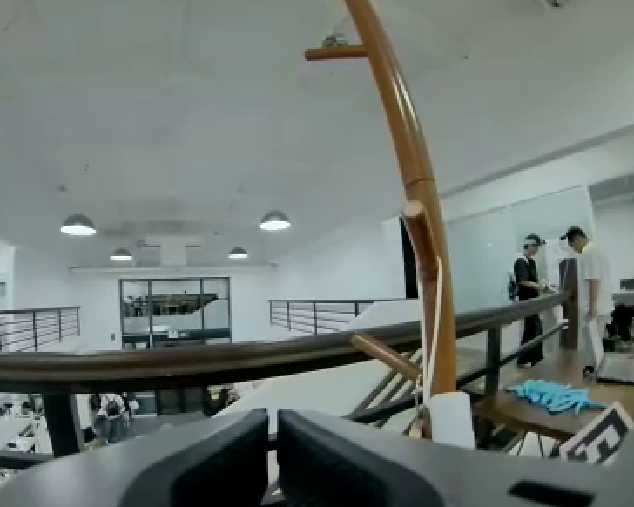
camera to the railing seen at 60,358 distance pls
In meters, please. Digits only.
0.32
Is the spot at 387,157 or is the spot at 347,385 the farther one from the camera?
spot at 387,157
Which has more distance from the camera: the spot at 486,258 or the spot at 44,140?
spot at 486,258
I'd like the distance from the camera to the spot at 33,293. In meters, please. Digits only.
3.60
Which one is closer up, the spot at 115,81 or the spot at 166,258?
spot at 115,81
Length of the straight line joining the spot at 44,140 and the spot at 387,157? In meters, please. Digits only.
4.92
